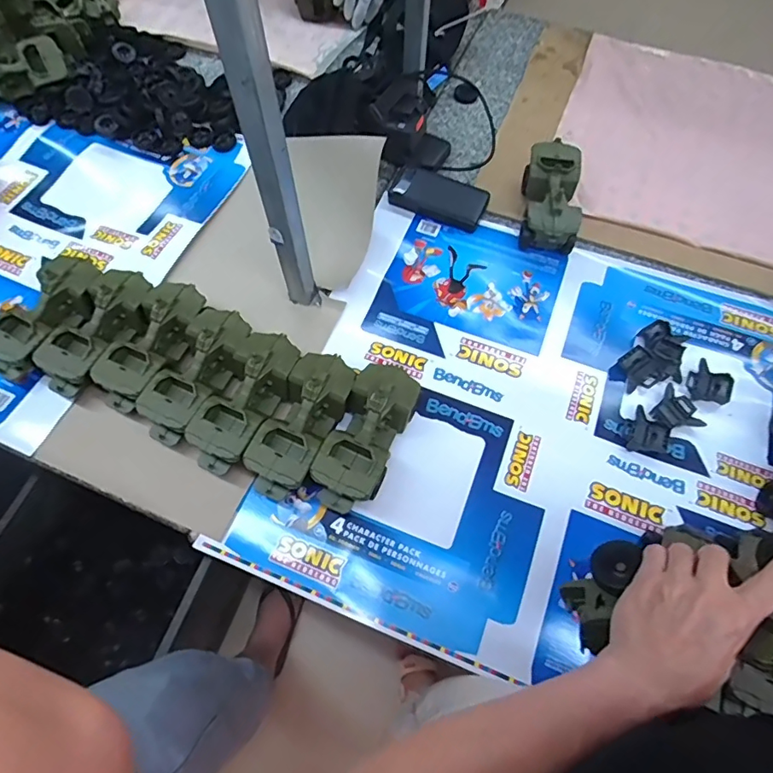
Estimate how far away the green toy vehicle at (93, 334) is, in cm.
69.6
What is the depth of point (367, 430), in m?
0.594
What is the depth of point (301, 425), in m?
0.599
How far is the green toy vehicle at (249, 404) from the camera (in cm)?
65.2
